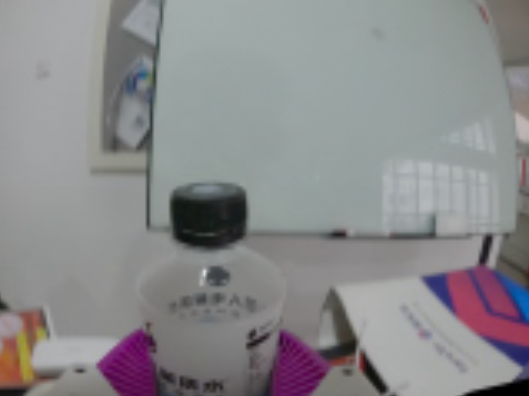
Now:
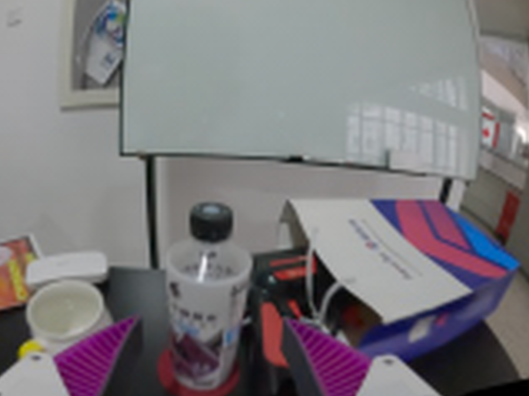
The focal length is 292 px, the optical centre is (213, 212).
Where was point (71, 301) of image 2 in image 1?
out of view
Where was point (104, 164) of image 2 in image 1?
[133, 237]
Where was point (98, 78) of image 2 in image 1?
[128, 141]
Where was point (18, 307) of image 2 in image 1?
[20, 390]
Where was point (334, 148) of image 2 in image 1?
[379, 218]
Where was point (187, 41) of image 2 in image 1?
[220, 104]
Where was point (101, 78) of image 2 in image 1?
[132, 141]
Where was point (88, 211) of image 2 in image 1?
[116, 278]
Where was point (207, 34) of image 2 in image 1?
[241, 96]
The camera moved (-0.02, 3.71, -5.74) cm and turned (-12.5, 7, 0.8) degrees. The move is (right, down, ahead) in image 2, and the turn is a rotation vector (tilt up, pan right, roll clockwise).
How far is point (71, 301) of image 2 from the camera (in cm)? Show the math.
Match in image 1: out of view, so can't triangulate
Depth: about 27.0 cm
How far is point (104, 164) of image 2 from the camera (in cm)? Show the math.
Match in image 1: (133, 237)
Lens distortion: too large to triangulate
Depth: about 109.8 cm
